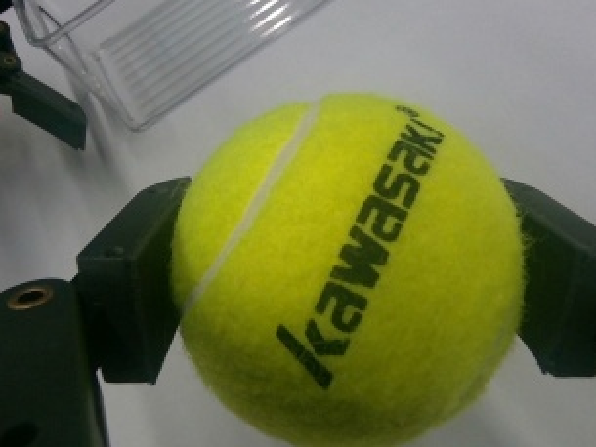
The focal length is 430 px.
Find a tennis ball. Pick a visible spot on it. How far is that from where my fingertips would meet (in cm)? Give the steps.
Where the fingertips would meet: at (337, 239), depth ≈ 11.2 cm
Tennis ball: at (348, 248), depth ≈ 6.4 cm
Forward = object depth − fingertip depth = 6.4 − 11.2 = -4.8 cm
Right of the fingertips ≈ -0.2 cm
Down from the fingertips ≈ -0.1 cm
Straight-line distance = √(forward² + right² + down²) = √((-4.8)² + (-0.2)² + (-0.1)²) = 4.8 cm
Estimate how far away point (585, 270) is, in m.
0.071
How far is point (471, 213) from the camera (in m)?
0.069
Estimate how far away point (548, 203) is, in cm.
8.8
